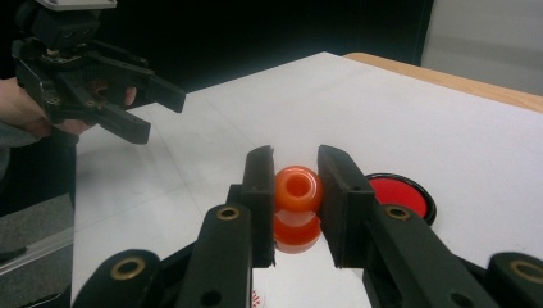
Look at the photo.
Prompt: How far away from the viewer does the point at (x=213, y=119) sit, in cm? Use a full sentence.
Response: Seen from the camera, the point at (x=213, y=119) lies at a depth of 40.7 centimeters.

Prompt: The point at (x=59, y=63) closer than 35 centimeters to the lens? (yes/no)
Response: yes

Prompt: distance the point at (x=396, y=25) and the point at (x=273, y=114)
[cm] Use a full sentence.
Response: The distance of the point at (x=396, y=25) from the point at (x=273, y=114) is about 104.8 centimeters.

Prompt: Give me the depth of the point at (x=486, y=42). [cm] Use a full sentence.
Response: Relative to the camera, the point at (x=486, y=42) sits at a depth of 132.2 centimeters.

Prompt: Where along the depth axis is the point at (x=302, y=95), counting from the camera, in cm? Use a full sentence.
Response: In this image, the depth of the point at (x=302, y=95) is roughly 44.0 centimeters.

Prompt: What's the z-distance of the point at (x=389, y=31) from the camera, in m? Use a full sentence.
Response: In camera coordinates, the point at (x=389, y=31) has a depth of 1.175 meters.

